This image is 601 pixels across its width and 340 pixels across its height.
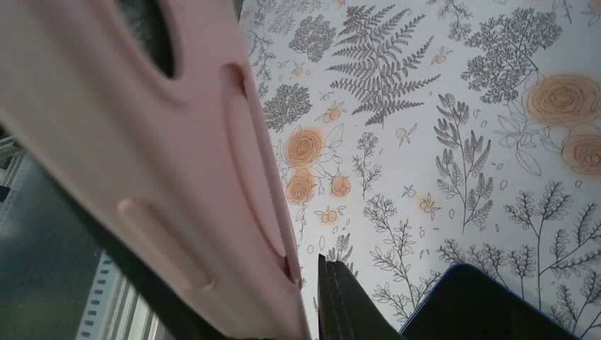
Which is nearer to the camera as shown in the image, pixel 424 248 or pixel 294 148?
pixel 424 248

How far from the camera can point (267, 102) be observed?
338 millimetres

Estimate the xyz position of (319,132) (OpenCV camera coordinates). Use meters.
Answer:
(0.016, -0.038, 0.288)

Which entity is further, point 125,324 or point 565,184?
point 125,324

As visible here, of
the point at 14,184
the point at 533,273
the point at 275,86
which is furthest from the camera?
the point at 14,184

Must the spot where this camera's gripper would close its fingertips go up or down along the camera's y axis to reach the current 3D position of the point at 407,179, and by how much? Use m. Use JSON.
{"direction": "up", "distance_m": 0.029}

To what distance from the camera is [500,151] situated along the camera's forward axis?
20.6cm

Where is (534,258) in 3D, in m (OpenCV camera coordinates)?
(0.136, 0.050, 0.176)

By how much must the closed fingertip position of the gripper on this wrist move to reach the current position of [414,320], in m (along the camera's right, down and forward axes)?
(0.068, 0.058, 0.092)

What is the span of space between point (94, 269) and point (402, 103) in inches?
15.74

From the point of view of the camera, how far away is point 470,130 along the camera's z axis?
0.221 metres

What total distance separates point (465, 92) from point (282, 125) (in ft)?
0.551

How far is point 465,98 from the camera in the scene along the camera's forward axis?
0.231 meters

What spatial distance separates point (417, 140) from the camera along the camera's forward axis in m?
0.238

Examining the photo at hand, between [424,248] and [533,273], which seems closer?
[533,273]

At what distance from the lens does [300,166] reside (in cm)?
28.3

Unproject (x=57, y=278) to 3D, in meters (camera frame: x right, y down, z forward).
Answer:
(-0.327, 0.140, 0.402)

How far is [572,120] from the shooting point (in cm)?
19.3

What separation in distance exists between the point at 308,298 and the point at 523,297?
13.8 centimetres

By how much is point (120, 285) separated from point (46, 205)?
0.277 meters

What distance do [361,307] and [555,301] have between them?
167 millimetres

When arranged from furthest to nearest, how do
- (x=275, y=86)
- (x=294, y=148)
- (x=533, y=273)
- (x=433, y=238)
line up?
(x=275, y=86) → (x=294, y=148) → (x=433, y=238) → (x=533, y=273)

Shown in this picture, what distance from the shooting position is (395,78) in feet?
0.882

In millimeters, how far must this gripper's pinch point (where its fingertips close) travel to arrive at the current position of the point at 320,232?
155

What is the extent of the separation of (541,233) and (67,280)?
1.644ft

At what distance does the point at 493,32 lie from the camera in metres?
0.240

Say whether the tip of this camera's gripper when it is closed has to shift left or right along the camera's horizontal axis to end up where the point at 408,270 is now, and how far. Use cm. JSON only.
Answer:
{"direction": "right", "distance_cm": 7.1}
